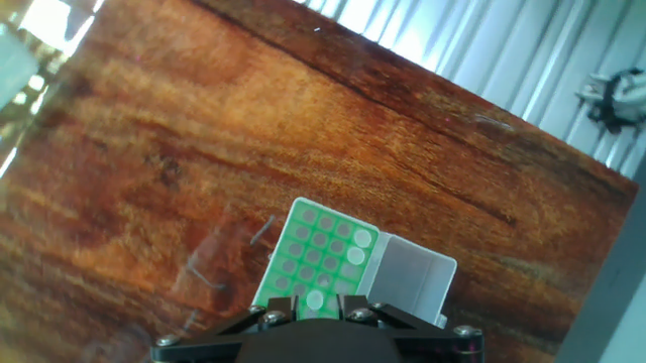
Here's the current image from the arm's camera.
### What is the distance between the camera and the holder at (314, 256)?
42.3 centimetres

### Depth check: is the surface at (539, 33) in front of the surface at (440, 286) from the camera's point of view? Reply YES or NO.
NO

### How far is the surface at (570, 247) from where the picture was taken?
57.0 centimetres

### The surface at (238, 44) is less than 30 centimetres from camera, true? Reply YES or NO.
NO

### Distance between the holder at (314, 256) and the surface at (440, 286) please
14.5 centimetres

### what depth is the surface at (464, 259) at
56.4 centimetres

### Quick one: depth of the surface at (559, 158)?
57.2 centimetres

